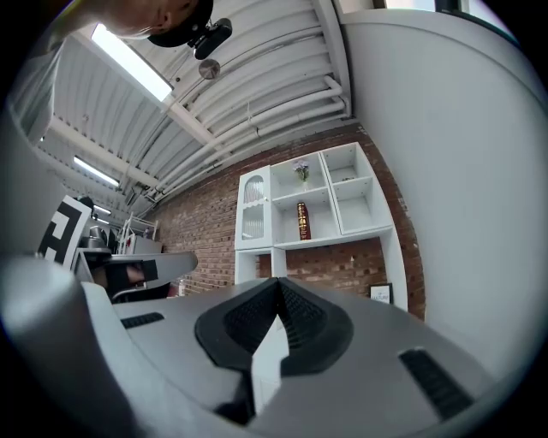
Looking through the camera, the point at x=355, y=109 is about 42 inches away.
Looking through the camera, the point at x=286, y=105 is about 41 inches away.
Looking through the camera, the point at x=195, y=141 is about 68 inches away.
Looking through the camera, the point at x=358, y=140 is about 43 inches away.
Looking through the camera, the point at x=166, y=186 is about 86 inches away.
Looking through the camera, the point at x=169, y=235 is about 79 inches away.
